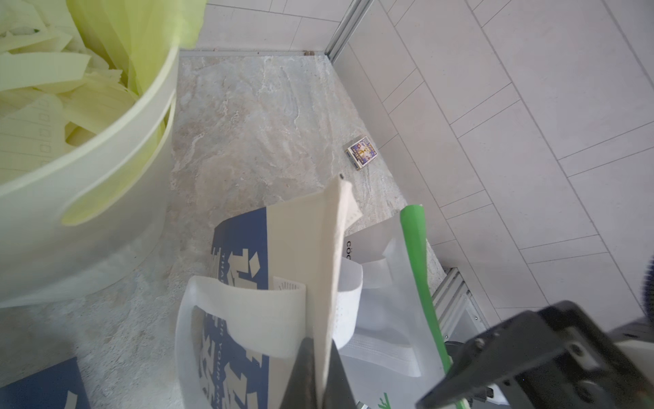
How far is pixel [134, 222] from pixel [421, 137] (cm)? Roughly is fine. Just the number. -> 64
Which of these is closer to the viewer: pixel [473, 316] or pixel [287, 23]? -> pixel [287, 23]
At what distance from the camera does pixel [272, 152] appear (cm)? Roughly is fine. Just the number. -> 48
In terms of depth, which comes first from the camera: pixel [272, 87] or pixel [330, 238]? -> pixel [330, 238]
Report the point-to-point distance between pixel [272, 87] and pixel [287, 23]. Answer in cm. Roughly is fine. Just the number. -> 15
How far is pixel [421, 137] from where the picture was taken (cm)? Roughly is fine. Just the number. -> 64
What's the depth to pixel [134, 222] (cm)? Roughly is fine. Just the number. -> 17
